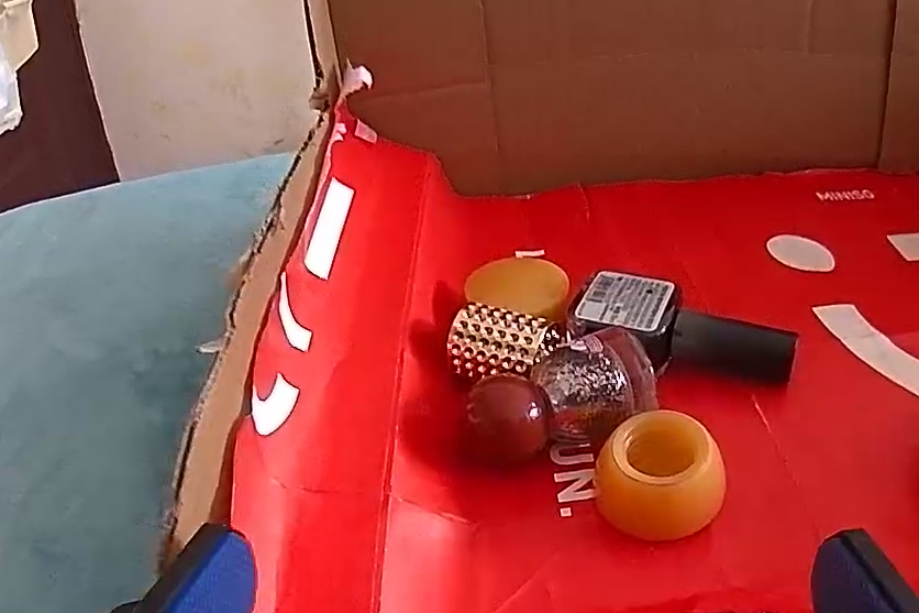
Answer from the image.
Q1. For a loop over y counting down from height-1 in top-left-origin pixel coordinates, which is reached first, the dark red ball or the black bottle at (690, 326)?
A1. the dark red ball

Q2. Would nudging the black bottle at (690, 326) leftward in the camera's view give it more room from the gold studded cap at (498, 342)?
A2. no

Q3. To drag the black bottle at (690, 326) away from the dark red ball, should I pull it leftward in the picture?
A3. no

